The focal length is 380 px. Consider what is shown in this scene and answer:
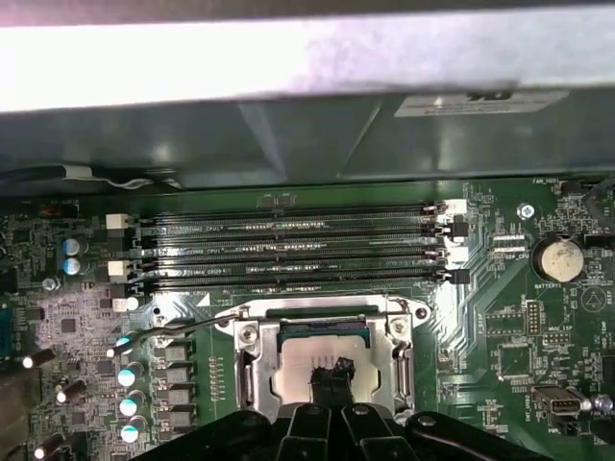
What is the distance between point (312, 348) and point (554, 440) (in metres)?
0.130

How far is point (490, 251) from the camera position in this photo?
0.184m

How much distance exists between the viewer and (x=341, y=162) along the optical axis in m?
0.136

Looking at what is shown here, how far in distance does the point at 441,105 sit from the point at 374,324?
0.396 ft

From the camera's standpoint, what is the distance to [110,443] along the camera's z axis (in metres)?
0.185

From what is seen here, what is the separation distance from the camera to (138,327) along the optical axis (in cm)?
18.4

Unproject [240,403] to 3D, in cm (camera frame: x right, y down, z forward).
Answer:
(-3.1, 7.9, 17.9)

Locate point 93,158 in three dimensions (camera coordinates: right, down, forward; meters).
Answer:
(-0.071, -0.026, 0.126)

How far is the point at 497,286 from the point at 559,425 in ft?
0.244

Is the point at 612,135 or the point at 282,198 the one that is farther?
the point at 282,198

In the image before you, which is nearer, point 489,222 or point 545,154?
point 545,154

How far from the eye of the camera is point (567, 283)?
0.184 m

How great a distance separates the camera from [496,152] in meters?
0.129

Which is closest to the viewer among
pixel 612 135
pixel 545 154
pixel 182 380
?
pixel 612 135

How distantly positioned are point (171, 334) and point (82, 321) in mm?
45

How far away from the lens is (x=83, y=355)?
0.603 feet

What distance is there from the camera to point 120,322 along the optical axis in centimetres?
18.4

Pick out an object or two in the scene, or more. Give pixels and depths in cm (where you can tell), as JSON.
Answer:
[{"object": "green board", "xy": [509, 326], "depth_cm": 18.4}, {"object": "cpu", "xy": [292, 378], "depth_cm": 17.6}, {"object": "pale sticker", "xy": [476, 101]}, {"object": "socket", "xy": [249, 365], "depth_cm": 18.0}]
